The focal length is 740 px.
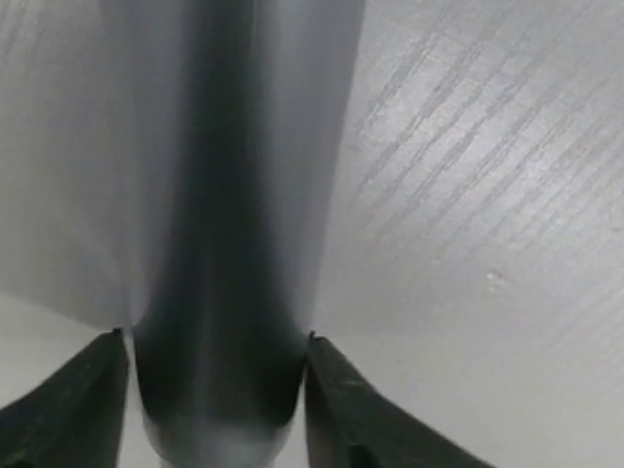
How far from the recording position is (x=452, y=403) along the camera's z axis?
0.582 ft

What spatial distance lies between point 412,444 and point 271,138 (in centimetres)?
4.7

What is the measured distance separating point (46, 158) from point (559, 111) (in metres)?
0.090

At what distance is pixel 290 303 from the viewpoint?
130mm

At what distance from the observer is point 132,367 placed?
161mm

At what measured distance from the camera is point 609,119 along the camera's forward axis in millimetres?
134

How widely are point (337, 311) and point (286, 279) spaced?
3.3 centimetres

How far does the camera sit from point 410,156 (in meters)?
0.135

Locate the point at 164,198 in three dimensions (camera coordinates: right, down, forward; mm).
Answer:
(-23, -6, 114)

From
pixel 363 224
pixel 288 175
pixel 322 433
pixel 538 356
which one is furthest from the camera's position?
pixel 538 356

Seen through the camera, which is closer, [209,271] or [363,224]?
[209,271]

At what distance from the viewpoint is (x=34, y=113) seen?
0.401ft

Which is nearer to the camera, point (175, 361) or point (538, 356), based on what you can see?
point (175, 361)

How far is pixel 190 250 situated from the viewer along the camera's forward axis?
4.61 inches

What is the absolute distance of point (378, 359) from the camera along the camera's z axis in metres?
0.167

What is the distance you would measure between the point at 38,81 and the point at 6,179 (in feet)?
0.069

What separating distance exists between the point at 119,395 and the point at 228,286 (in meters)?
0.030

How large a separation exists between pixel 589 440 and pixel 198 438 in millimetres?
107

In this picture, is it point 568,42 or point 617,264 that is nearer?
point 568,42

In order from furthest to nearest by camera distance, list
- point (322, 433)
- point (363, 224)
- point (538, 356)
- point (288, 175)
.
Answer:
point (538, 356)
point (363, 224)
point (288, 175)
point (322, 433)

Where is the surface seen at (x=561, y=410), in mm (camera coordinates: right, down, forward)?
(60, 43, 183)

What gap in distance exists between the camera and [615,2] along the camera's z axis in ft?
0.398

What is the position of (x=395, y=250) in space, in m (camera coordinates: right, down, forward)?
(0.016, 0.003, 0.148)
